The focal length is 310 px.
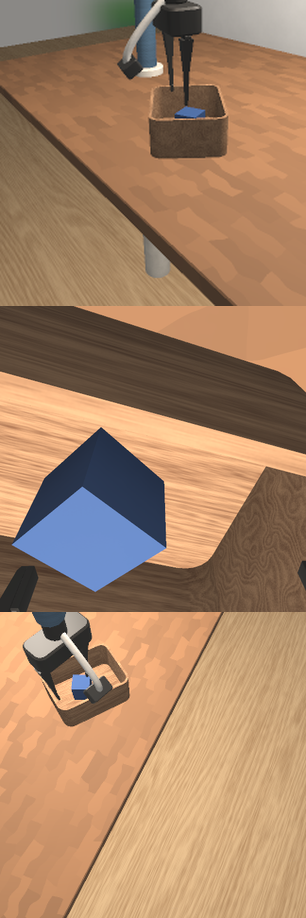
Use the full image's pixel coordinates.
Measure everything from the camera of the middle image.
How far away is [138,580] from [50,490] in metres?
0.082

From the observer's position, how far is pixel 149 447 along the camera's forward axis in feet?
0.474

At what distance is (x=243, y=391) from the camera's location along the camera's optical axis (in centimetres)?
8.9

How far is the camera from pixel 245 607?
138 mm

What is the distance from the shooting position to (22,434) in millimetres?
141

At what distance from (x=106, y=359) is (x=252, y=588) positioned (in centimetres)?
11.6

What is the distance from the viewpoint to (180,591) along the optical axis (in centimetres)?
18.0

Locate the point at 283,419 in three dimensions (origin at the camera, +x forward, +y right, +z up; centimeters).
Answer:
(7.8, 3.3, 1.0)

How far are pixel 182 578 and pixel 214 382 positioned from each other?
0.138 meters

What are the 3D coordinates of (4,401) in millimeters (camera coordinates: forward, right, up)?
(133, -63, 24)

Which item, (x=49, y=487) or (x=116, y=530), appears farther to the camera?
(x=49, y=487)

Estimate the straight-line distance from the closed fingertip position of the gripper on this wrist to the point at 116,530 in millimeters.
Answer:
27

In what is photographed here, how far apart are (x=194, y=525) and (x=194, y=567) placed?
37 millimetres

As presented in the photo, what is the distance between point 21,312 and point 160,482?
9.2 centimetres

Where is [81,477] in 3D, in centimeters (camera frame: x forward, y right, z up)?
(11.2, -2.6, -0.7)

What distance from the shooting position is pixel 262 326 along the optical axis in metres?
0.117

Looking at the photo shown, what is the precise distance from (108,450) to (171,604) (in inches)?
3.89

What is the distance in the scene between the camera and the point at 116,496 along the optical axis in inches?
4.56

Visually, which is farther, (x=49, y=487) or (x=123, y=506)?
(x=49, y=487)

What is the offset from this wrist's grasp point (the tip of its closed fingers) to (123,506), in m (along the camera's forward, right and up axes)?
(0.018, -0.016, 0.017)

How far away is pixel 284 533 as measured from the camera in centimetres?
12.3

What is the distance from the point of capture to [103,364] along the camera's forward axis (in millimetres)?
73
